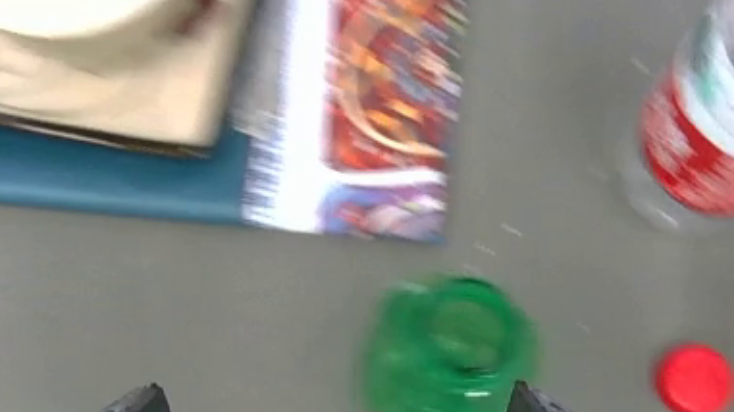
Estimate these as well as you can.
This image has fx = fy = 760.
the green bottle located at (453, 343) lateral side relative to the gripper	Right.
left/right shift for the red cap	Right 15.3 cm.
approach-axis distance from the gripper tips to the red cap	10.4 cm.
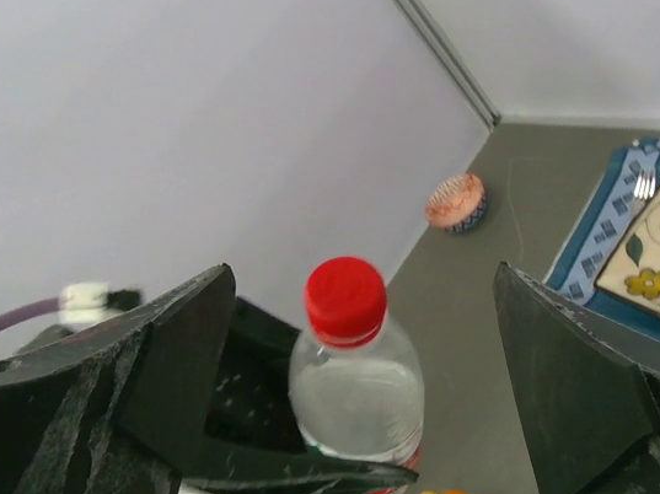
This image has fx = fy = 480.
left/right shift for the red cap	Left 0.8 cm.
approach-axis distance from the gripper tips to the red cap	1.3 cm.
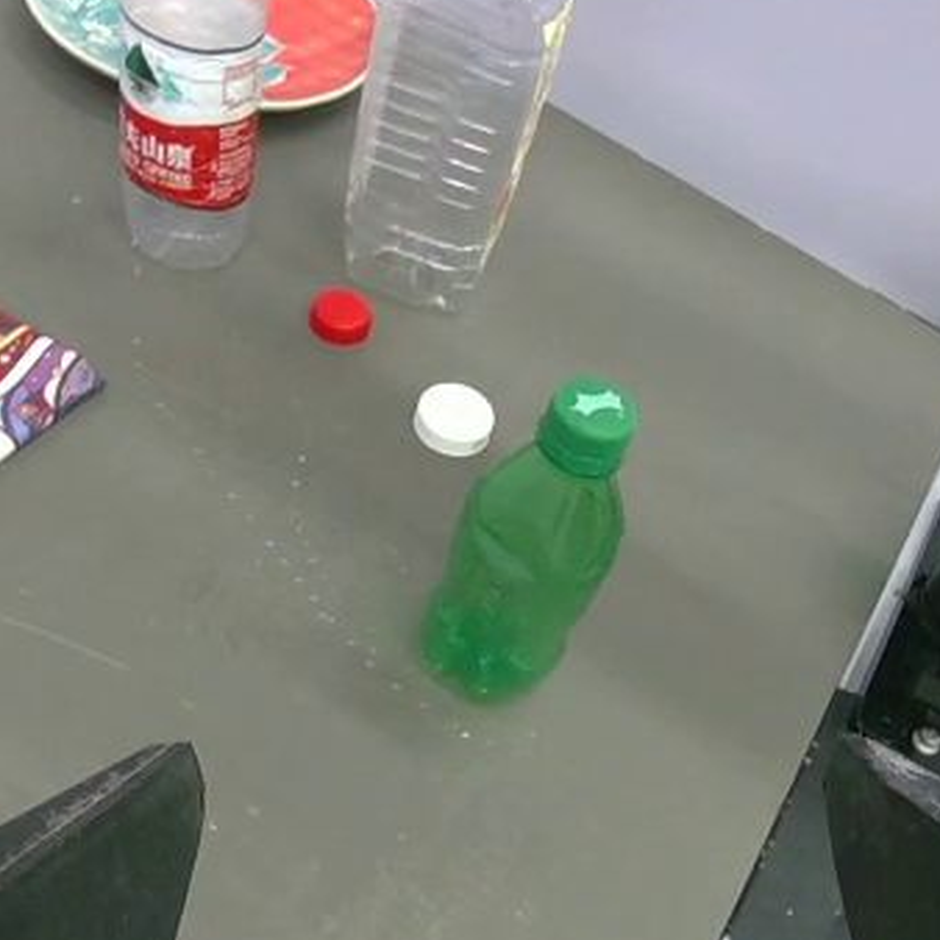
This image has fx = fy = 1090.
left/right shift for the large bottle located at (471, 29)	Left 1.8 cm.
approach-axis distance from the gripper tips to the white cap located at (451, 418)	35.4 cm.
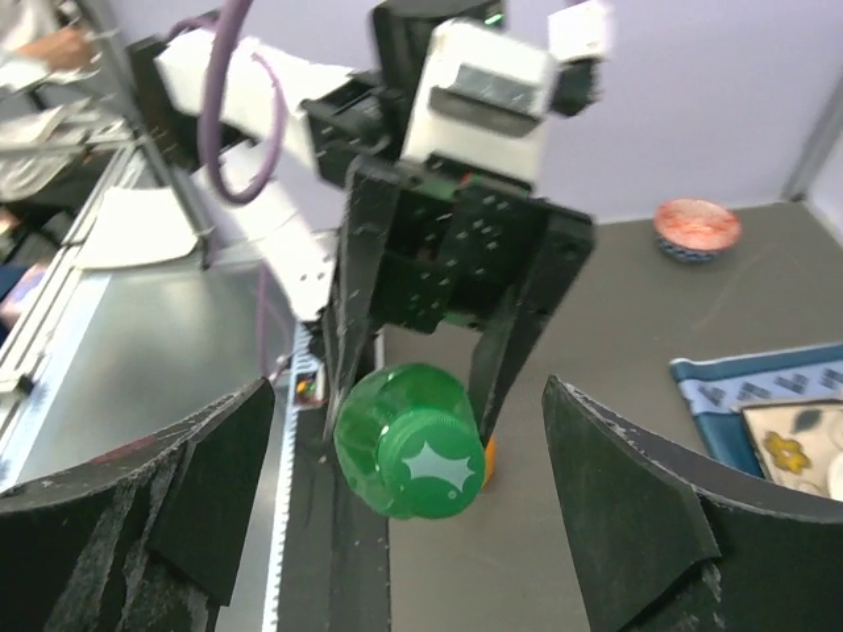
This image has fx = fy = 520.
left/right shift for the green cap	Right 0.6 cm.
